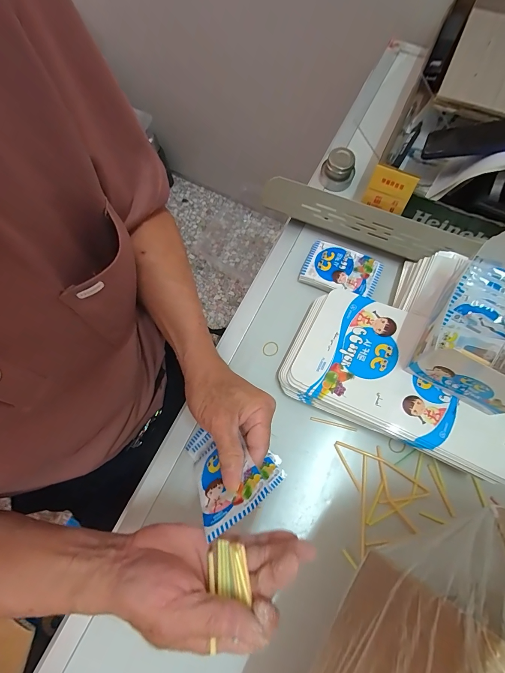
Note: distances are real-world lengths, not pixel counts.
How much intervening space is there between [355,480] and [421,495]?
0.256ft

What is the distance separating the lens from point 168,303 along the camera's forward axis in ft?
1.10

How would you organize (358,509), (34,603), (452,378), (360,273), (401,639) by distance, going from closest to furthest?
(401,639) → (34,603) → (452,378) → (358,509) → (360,273)

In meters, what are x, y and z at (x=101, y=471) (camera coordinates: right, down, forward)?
(-0.219, 0.201, 0.432)

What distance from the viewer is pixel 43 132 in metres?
0.19

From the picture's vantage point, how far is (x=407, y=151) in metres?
0.51

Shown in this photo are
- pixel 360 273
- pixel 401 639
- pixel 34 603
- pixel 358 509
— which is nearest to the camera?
pixel 401 639

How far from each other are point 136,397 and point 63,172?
0.23m

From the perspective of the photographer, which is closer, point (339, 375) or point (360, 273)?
point (339, 375)

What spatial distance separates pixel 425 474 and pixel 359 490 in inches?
3.28

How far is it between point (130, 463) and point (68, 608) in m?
0.23

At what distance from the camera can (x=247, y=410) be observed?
285 mm

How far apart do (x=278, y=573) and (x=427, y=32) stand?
2.649 ft

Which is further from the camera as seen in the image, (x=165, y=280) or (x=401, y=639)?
(x=165, y=280)

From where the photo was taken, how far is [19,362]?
0.653 feet

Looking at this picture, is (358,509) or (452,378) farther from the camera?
(358,509)

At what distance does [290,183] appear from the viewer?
426 millimetres

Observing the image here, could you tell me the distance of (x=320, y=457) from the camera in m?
0.37

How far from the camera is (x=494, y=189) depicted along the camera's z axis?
41.2 cm

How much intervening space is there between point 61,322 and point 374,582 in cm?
30.7

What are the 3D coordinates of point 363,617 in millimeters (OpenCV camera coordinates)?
(83, 211, 205)

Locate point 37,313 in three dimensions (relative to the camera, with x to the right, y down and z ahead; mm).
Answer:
(-139, -13, 203)

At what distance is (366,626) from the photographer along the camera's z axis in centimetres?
19.8
